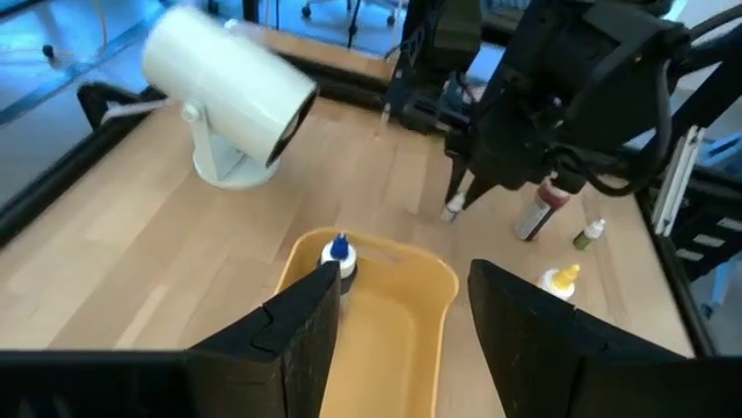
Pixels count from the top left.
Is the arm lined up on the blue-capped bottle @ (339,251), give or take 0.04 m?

Nope.

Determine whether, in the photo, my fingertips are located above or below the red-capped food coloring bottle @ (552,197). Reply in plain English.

The fingertips appear below the red-capped food coloring bottle @ (552,197) in the photo.

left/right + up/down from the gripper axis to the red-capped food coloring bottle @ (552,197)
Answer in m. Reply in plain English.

The gripper should go 0.185 m to the right and 0.070 m down.

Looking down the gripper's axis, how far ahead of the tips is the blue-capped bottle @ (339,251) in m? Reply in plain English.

Roughly 0.167 m ahead of the tips.

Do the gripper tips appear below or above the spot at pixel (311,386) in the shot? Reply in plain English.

In the shot, the gripper tips are above the spot at pixel (311,386).

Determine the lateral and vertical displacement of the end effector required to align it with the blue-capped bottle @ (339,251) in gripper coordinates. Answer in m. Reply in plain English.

Aligning the claw with the blue-capped bottle @ (339,251) in the tool frame takes 0.038 m to the left and 0.072 m down.

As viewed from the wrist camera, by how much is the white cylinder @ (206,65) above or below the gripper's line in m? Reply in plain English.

About 0.065 m up.

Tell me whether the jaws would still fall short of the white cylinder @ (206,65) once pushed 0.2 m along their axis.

Yep.

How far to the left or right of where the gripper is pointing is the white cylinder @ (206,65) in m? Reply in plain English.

Close to 0.168 m to the left.

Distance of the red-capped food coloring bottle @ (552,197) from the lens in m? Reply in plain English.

Its depth is about 0.412 m.

